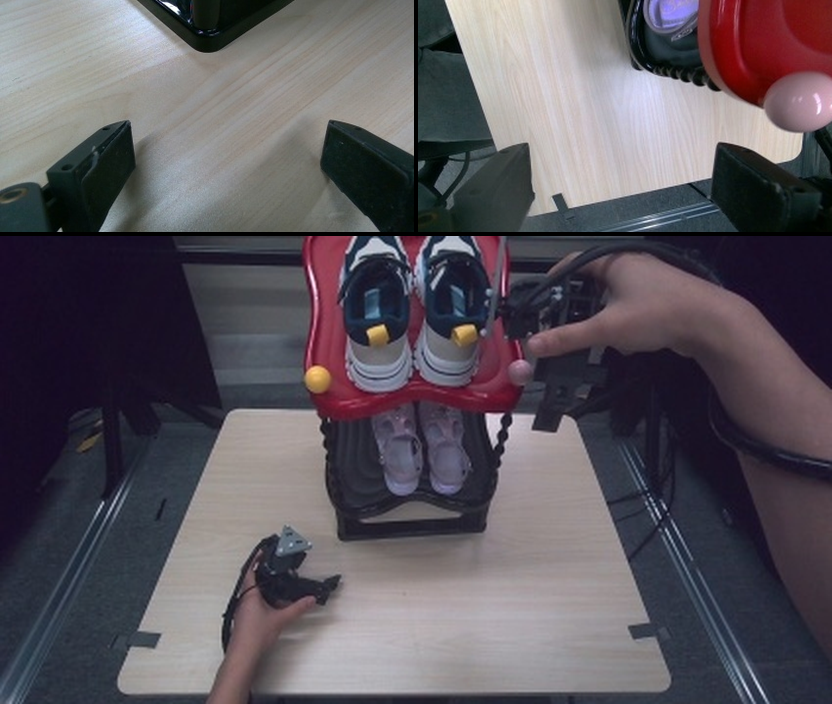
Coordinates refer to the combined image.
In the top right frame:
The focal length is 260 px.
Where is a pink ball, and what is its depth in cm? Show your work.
Position in the image: (802, 101)
Edge pixels: (803, 71), (803, 131)
Span in pixels = 131 - 71 = 60 px
Actual span ≈ 3.0 cm
Distance from the camera = focal length · actual span / span in pixels = 260 · 3.0 / 60 = 13.0 cm
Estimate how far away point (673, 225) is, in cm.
134.5
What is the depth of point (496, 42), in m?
0.42
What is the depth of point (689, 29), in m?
0.28
